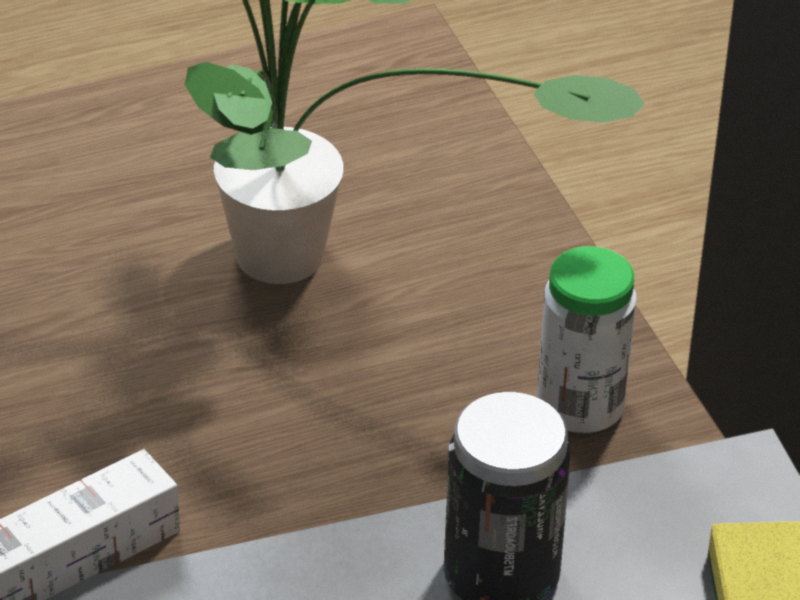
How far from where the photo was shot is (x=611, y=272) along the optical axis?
1.793 m

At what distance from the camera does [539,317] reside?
1943 millimetres

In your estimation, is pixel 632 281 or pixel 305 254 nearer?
pixel 632 281

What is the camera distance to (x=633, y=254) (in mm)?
2978

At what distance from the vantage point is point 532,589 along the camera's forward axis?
5.653ft

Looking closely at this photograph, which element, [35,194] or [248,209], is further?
[35,194]

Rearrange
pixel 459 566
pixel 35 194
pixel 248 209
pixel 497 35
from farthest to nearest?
pixel 497 35
pixel 35 194
pixel 248 209
pixel 459 566

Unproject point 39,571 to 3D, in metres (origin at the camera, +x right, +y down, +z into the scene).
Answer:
(-0.225, 0.170, 1.720)

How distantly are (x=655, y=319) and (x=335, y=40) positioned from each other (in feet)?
2.715

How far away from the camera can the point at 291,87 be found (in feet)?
6.984

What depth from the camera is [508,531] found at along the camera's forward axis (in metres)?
1.680

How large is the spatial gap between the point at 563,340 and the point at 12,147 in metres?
0.501

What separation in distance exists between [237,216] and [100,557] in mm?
290

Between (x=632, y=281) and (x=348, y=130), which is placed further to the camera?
(x=348, y=130)

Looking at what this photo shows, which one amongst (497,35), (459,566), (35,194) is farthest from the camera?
(497,35)

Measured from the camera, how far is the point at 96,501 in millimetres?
1743

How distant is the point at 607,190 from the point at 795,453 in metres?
0.663

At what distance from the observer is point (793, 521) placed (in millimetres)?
1763

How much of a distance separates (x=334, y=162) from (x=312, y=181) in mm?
26

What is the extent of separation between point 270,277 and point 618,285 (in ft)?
0.957

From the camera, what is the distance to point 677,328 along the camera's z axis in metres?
2.893

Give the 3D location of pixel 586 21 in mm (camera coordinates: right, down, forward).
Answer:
(223, -332, 3283)

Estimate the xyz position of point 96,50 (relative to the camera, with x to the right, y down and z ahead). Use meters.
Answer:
(-0.356, -0.292, 3.223)
